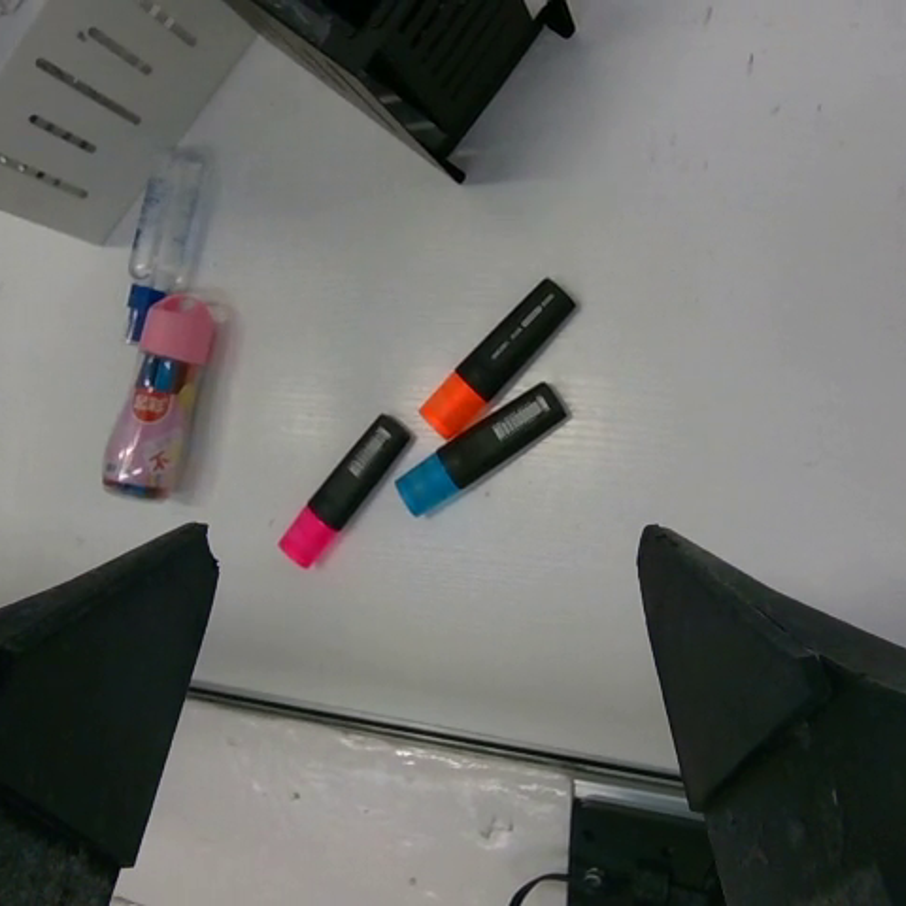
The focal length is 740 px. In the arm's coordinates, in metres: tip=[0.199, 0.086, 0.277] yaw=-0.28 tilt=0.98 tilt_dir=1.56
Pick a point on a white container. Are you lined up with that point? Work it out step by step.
White container: pixel (40, 108)
Spot straight below the gripper: (630, 508)
Gap right in the picture ~ -0.318 m
Gap up in the picture ~ 0.231 m
Picture right, in the arm's axes = (cos(yaw), sin(yaw)) = (cos(-0.28), sin(-0.28)) = (0.961, -0.276)
Picture up, in the arm's axes = (-sin(yaw), cos(yaw)) = (0.276, 0.961)
Move = gap right * picture right + gap up * picture up = -0.318 * (0.961, -0.276) + 0.231 * (0.276, 0.961) = (-0.242, 0.310) m
Goal = tip + move = (0.199, 0.086) + (-0.242, 0.310) = (-0.043, 0.396) m
Length of the move = sqrt((-0.242)**2 + 0.310**2) = 0.393 m
Lined up (within 0.02 m)? 0.393 >= 0.02, so no
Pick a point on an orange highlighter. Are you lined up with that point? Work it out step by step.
Orange highlighter: pixel (514, 344)
Spot straight below the gripper: (630, 508)
Gap right in the picture ~ -0.059 m
Gap up in the picture ~ 0.088 m
Picture right, in the arm's axes = (cos(yaw), sin(yaw)) = (cos(-0.28), sin(-0.28)) = (0.961, -0.276)
Picture up, in the arm's axes = (-sin(yaw), cos(yaw)) = (0.276, 0.961)
Move = gap right * picture right + gap up * picture up = -0.059 * (0.961, -0.276) + 0.088 * (0.276, 0.961) = (-0.032, 0.101) m
Goal = tip + move = (0.199, 0.086) + (-0.032, 0.101) = (0.167, 0.187) m
Length of the move = sqrt((-0.032)**2 + 0.101**2) = 0.106 m
Lined up (within 0.02 m)? 0.106 >= 0.02, so no
